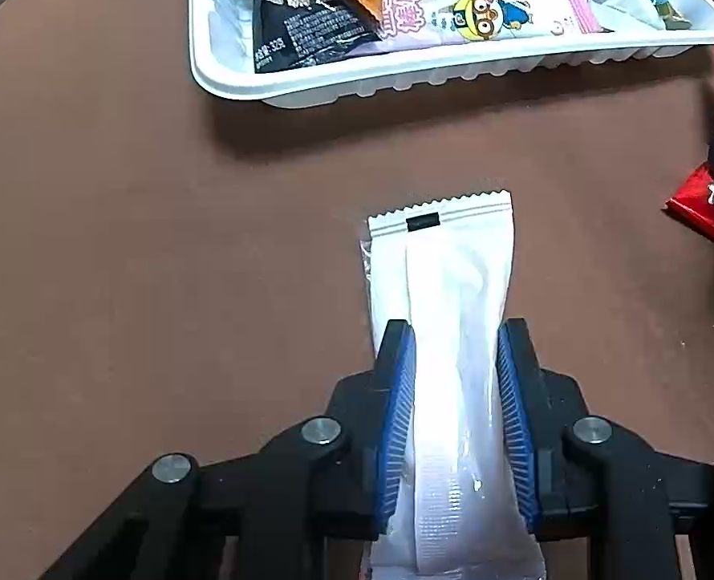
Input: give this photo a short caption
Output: robot gripper around a white packet
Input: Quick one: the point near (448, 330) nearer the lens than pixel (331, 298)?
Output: Yes
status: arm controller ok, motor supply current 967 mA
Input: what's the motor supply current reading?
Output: the motor supply current is 967 mA.
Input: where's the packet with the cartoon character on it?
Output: it's in the white plastic tray.
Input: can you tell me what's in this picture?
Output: a black gripper with blue ridged pads is around a long white packet on a brown surface, with a white tray of wrapped items behind it and a bit of red wrapper off to the right.
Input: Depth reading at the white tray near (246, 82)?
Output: Around 143 millimetres
